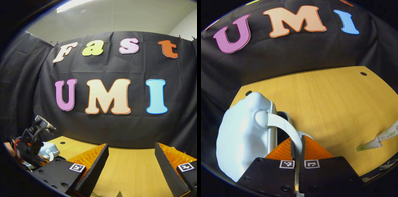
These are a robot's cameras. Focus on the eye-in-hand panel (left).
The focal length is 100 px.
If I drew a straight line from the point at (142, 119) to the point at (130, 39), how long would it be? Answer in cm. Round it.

91 cm.

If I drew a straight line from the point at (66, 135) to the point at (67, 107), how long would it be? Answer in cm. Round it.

35 cm.

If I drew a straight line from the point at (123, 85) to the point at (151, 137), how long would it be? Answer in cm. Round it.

54 cm.

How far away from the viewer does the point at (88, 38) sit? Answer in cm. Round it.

93 cm.

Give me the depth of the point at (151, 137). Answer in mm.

598 mm.

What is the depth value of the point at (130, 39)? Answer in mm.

756 mm.

